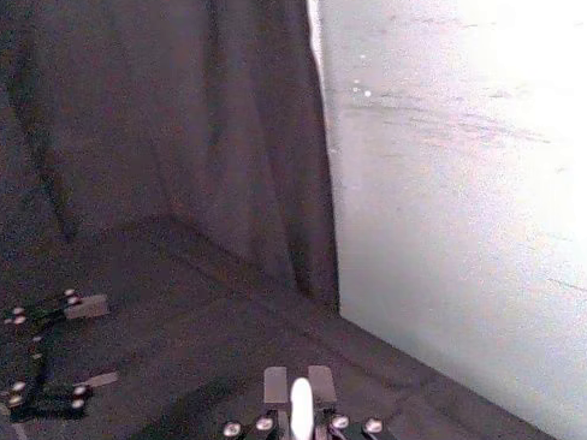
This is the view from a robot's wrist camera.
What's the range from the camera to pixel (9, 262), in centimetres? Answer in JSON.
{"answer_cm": 74.8}
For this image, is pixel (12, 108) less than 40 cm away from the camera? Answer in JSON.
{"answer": false}
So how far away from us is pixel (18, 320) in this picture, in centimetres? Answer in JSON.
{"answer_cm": 37.3}
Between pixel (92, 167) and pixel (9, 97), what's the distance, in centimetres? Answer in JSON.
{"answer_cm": 16.5}
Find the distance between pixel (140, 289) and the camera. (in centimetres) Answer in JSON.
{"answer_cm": 64.3}
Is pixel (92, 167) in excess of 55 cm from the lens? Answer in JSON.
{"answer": true}
